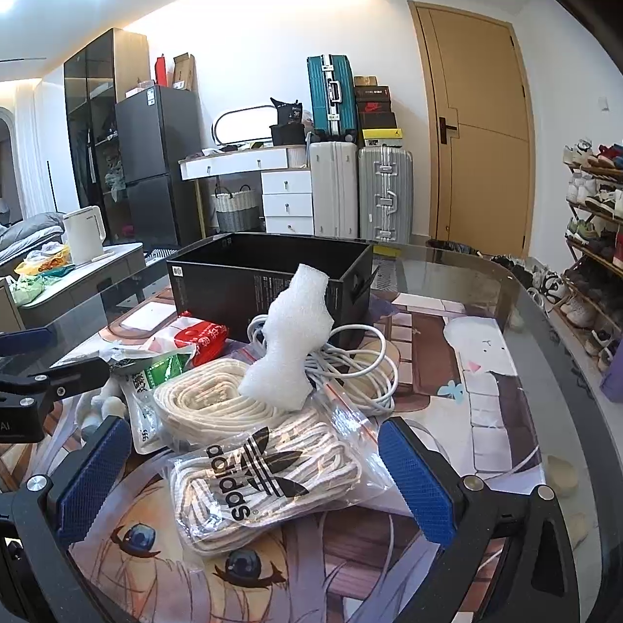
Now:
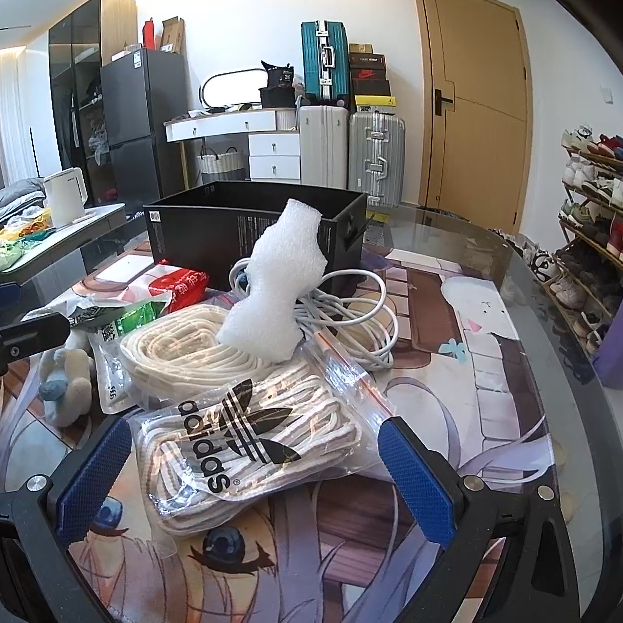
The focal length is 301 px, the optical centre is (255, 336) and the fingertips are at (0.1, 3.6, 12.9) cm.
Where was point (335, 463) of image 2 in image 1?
[338, 496]
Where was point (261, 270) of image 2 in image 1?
[276, 332]
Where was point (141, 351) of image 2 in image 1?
[172, 401]
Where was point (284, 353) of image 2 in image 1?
[296, 404]
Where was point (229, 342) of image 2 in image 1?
[249, 394]
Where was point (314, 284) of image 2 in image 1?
[323, 340]
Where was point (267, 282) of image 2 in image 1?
[282, 341]
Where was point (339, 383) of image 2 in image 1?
[344, 429]
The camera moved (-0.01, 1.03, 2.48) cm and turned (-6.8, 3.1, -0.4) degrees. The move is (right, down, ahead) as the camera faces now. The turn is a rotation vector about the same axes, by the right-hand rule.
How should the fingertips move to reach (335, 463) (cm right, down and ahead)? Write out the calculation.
Same point in image 1: (338, 496)
Lens distortion: too large to triangulate
Depth ≈ 11.6 cm
Right of the camera ≈ 3.4 cm
Down from the camera ≈ 5.4 cm
From the fingertips = (right, down, depth) - fingertips = (3.4, 5.4, 11.6) - (0.1, 3.6, 12.9) = (3.3, 1.8, -1.3) cm
Would closing now pinch that exact spot? maybe
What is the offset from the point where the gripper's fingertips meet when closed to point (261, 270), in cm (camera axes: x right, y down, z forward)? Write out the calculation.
Same point in image 1: (276, 332)
Lens distortion: small
With the camera's turn undone = (276, 332) rotated by (6.8, -3.1, 0.4) degrees = (260, 296)
Shift in y = 296 - 270 = 26 px
Pixels from centre = 296 - 336 = -40 px
Depth = (focal length * move down - pixels from centre * move ahead) / shift = (301 * 1.03 - (-40) * 2.48) / 26 = (310.03 - (-99.2)) / 26 = 409.23 / 26 = 15.7 cm
Right of the camera = (x - centre x) * depth / focal length = (261 - 255) * 15.7 / 301 = 0.3 cm
Down from the camera = (y - centre y) * depth / focal length = (270 - 336) * 15.7 / 301 = -3.4 cm
From the fingertips = (right, down, depth) - fingertips = (0.3, -3.4, 15.7) - (0.1, 3.6, 12.9) = (0.2, -7.0, 2.8) cm
Would closing now pinch that exact spot? no
